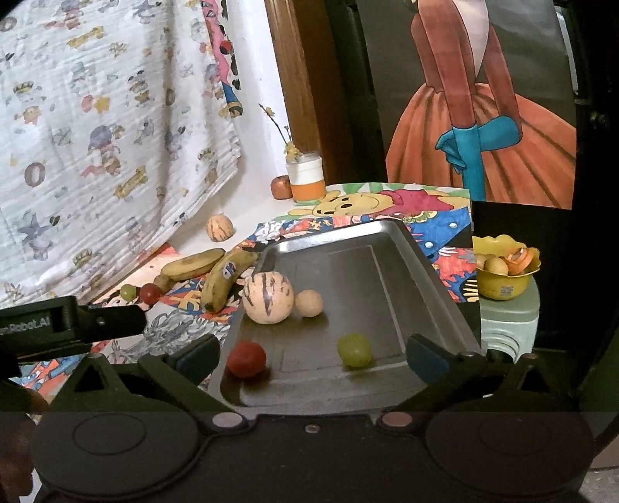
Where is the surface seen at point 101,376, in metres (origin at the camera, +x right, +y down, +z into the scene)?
(-0.063, 0.032, 0.064)

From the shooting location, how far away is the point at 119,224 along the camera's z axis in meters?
0.38

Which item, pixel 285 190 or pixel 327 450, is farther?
pixel 285 190

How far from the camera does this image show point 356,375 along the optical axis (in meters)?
0.20

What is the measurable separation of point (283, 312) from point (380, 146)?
71.8 cm

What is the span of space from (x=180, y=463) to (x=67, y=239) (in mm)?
434

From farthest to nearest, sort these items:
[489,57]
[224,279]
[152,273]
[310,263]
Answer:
[489,57] → [152,273] → [310,263] → [224,279]

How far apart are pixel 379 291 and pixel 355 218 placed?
0.627 feet

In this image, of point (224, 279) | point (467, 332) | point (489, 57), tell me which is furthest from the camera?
point (489, 57)

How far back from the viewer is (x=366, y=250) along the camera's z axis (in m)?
0.37

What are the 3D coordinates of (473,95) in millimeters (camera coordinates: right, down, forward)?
(433, -461, 590)

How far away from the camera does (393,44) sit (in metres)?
0.62

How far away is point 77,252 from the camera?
1.065ft

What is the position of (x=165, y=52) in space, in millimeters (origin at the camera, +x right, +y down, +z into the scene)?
(-278, -405, 380)

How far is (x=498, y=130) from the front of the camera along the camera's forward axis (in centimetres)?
60.2

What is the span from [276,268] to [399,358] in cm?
22.5

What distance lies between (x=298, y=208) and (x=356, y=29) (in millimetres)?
594

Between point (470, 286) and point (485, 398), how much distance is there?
0.24 meters

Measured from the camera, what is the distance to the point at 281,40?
558 mm

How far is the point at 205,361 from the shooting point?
0.11 m

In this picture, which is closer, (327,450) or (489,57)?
(327,450)

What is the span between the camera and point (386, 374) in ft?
0.65

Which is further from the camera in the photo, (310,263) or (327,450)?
(310,263)
